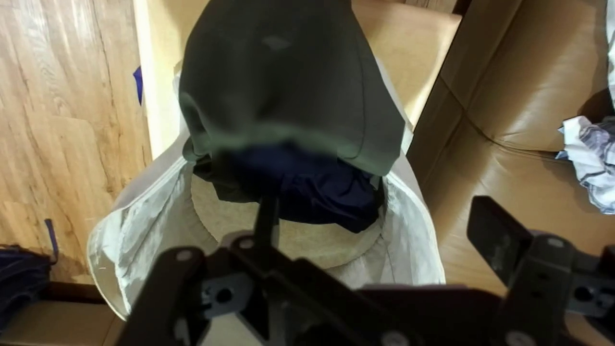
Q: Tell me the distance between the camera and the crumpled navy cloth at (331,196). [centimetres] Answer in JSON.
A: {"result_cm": 59.4}
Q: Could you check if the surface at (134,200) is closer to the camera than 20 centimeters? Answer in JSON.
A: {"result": false}
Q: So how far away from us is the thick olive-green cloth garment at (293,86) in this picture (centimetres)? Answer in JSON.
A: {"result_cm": 23.1}
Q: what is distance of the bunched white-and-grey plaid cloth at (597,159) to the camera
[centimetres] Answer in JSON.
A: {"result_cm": 63.1}
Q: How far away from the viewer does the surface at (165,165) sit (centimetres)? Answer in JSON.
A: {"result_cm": 25.8}
